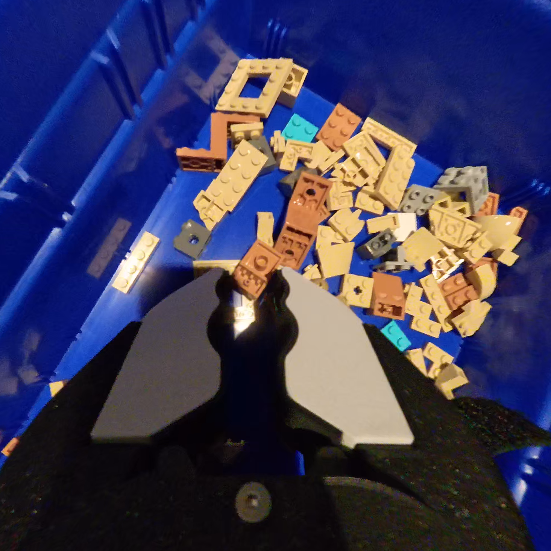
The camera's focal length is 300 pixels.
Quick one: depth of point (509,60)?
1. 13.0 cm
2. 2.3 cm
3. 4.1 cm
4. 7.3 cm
1
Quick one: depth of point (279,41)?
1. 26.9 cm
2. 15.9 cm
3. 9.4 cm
2
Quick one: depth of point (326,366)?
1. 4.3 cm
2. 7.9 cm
2
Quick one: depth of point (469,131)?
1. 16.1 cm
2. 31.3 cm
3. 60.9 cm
1
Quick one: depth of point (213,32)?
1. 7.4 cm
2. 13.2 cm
2
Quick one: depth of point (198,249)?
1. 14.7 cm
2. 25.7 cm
1
